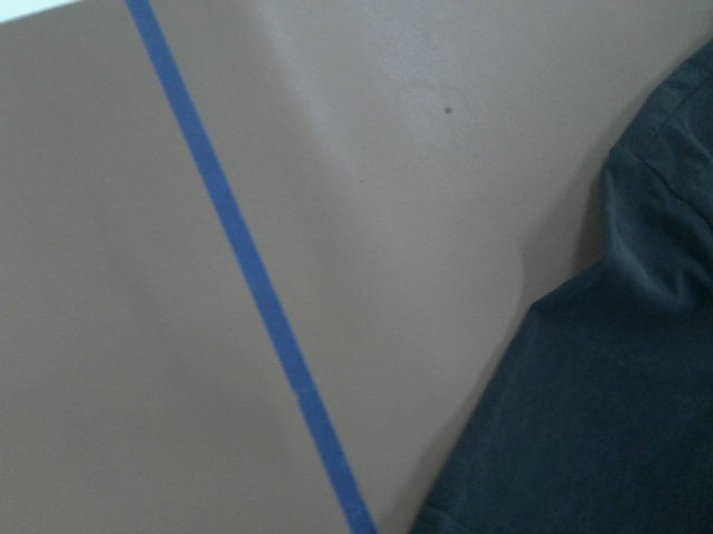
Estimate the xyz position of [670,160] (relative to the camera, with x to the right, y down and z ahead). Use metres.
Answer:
(0.165, -0.058, 0.272)

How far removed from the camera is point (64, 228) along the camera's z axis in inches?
8.87

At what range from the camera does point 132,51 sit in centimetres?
24.4

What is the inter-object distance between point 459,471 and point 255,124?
0.185m

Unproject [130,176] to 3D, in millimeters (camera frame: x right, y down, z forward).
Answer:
(-102, -42, 233)

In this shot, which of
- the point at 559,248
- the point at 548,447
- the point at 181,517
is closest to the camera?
the point at 181,517

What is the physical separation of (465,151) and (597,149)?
0.074 metres

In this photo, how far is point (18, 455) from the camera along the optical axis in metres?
0.207

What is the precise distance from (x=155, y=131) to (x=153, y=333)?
0.092m

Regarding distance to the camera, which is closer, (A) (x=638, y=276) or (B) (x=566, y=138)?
(A) (x=638, y=276)

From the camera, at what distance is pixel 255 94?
0.249 meters

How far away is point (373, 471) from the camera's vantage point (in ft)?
0.743

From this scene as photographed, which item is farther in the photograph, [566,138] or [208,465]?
[566,138]

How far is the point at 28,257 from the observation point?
0.725 ft

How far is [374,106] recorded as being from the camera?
0.257 meters

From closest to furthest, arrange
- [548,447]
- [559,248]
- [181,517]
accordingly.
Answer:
[181,517], [548,447], [559,248]

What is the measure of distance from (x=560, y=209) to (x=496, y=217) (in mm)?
36

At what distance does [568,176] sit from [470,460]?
150 mm

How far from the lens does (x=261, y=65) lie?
9.92 inches

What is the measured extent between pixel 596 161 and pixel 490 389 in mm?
133

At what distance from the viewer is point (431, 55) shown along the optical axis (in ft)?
0.876

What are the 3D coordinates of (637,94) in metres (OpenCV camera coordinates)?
(0.154, -0.097, 0.283)
